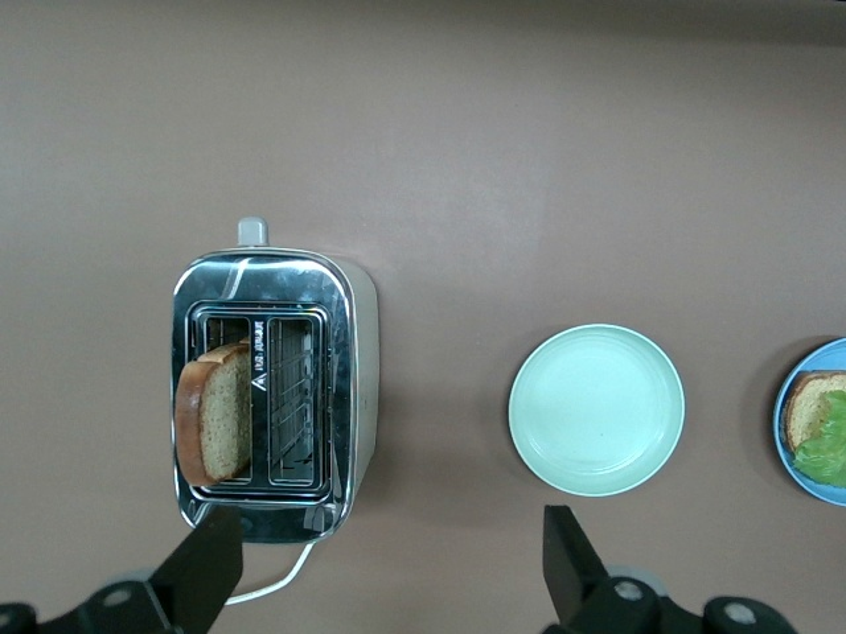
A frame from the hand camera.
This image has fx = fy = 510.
Is the plate at column 598, row 395 narrow enough to fit in a gripper that opens to 3 in? Yes or no? no
Which vertical direction in the frame gets the toast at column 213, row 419 over to the toaster? up
Which direction on screen, down or up, brings the toaster to the lettuce? down
Does the toaster appear to the left or to the right of the lettuce in the frame? left
If the robot picked up the plate at column 598, row 395, which horizontal direction would it need to carry it to reach the toast? left
Using the plate at column 598, row 395 as the baseline, is the toast closer to the camera or farther from it? closer
The lettuce is where the toast needs to go. Does it have to move closer to the camera or farther from the camera? farther
